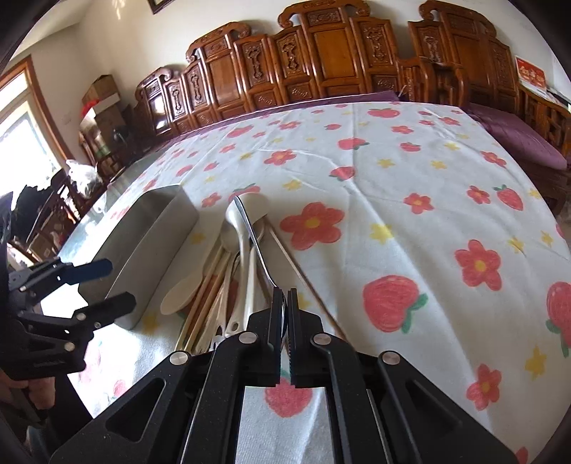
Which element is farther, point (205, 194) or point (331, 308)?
point (205, 194)

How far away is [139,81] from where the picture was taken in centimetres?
122.4

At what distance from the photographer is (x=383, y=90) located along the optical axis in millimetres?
874

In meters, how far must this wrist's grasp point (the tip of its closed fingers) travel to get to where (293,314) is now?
0.032

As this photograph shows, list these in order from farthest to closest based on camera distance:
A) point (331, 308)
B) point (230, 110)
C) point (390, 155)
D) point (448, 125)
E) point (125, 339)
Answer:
point (230, 110)
point (448, 125)
point (390, 155)
point (125, 339)
point (331, 308)

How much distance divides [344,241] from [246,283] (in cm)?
10.2

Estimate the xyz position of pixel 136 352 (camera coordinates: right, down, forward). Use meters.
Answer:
(-0.163, 0.123, 0.179)

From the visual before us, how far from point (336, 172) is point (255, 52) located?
1245mm

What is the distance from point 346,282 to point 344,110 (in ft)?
1.547

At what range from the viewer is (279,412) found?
0.394 ft

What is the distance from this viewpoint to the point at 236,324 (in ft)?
0.579

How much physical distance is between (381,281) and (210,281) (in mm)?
166

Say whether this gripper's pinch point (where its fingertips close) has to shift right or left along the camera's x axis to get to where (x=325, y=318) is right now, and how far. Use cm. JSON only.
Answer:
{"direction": "right", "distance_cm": 3.1}

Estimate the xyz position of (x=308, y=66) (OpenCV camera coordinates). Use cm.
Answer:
(13.5, -96.3, 92.6)

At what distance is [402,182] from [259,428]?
0.292m

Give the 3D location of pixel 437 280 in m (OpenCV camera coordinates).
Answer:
(0.129, 0.033, 0.150)

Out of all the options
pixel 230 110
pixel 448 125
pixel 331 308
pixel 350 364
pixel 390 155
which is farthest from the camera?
pixel 230 110

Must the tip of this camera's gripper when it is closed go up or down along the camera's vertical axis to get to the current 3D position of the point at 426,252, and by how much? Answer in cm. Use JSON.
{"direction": "up", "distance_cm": 2.6}

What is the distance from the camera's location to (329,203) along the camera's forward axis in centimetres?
24.7

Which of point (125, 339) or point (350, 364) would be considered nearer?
point (350, 364)

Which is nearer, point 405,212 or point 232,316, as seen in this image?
point 232,316

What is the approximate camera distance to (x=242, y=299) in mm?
194

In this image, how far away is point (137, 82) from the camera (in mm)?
1236

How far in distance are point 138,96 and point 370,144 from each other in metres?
2.078

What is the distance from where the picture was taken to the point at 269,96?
43.53 inches

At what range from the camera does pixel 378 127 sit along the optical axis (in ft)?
1.173

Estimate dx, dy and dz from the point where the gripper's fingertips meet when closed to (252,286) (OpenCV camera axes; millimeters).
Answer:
(-29, 4, 61)
